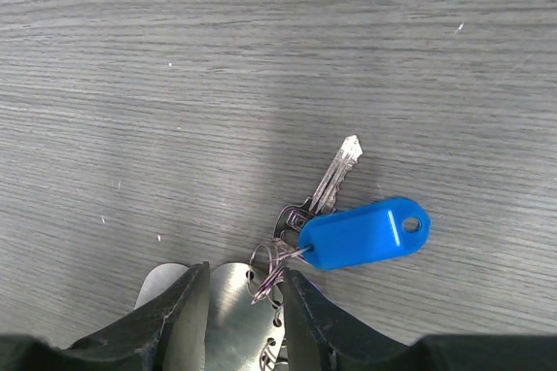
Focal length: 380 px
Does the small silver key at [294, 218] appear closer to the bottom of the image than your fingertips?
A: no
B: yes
A
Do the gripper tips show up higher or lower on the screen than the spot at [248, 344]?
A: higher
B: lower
A
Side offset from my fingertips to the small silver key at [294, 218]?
20 millimeters to the right
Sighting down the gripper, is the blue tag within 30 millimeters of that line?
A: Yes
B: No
B
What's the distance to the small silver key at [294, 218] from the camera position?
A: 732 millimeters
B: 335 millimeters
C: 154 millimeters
C
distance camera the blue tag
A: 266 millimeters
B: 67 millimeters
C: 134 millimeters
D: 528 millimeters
C
